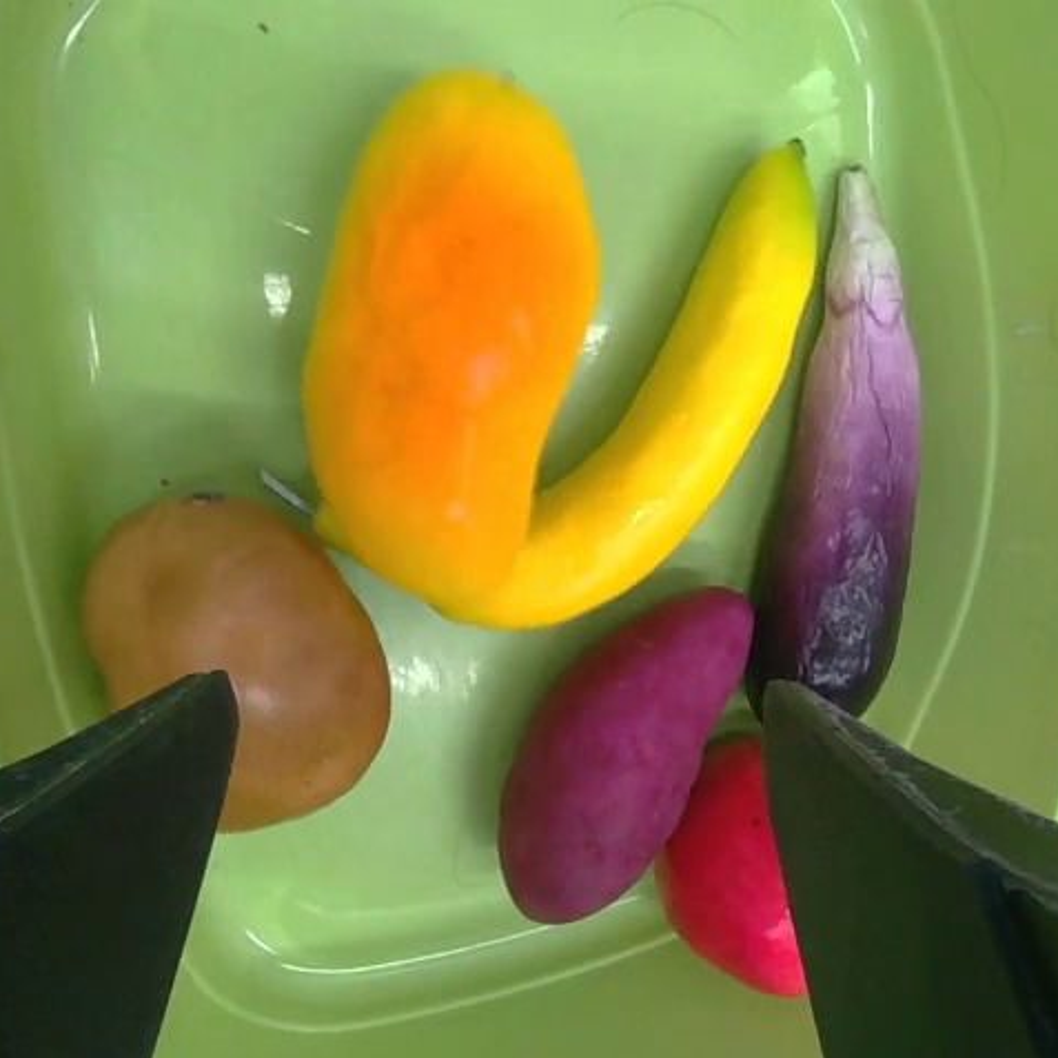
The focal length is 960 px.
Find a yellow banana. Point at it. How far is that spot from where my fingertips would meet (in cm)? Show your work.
Where the fingertips would meet: at (495, 695), depth: about 14.8 cm
Yellow banana: at (611, 520), depth: about 25.2 cm
Ahead = object depth - fingertip depth = 25.2 - 14.8 = 10.4 cm
Right of the fingertips: about 2.5 cm
Down from the fingertips: about -2.9 cm
Straight-line distance = sqrt(ahead^2 + right^2 + down^2) = sqrt(10.4^2 + 2.5^2 + (-2.9)^2) = 11.1 cm
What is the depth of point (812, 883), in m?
0.12
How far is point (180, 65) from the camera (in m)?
0.22
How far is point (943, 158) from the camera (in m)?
0.27
